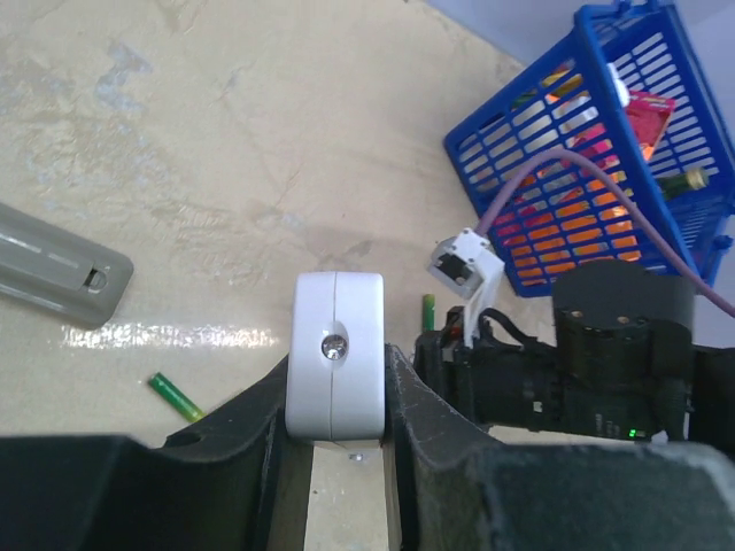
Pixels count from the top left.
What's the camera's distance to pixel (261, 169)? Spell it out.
Thirty-nine centimetres
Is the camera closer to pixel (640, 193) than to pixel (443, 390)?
No
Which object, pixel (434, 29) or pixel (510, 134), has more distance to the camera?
Pixel (434, 29)
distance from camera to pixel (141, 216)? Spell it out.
Thirty-two centimetres
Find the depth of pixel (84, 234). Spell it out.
Twenty-nine centimetres
